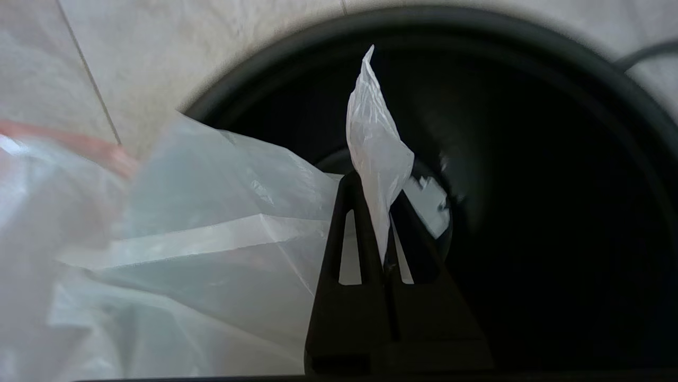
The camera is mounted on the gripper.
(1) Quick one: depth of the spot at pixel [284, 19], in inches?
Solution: The camera is 14.6 in from the spot at pixel [284, 19].
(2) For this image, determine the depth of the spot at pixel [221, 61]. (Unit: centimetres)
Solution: About 37.4 cm from the camera.
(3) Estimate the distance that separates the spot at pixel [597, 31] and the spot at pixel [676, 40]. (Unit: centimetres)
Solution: About 8.5 cm apart.
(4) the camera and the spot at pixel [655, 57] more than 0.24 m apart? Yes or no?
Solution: yes
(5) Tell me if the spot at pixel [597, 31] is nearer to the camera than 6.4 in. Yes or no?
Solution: no
